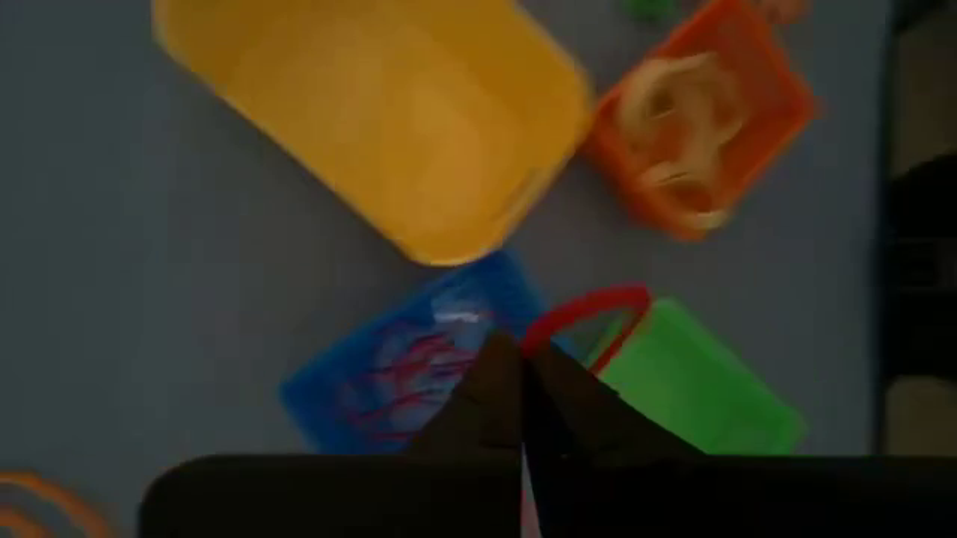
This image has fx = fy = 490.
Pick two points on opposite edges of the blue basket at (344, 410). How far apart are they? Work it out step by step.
Physical size ~ 15.7 cm
Edge pixels: (307, 435), (533, 291)
Size in the image = sqrt((533 - 307)**2 + (435 - 291)**2) = 268 px
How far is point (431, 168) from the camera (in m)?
0.341
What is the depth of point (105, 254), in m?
0.296
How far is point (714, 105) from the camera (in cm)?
36.9
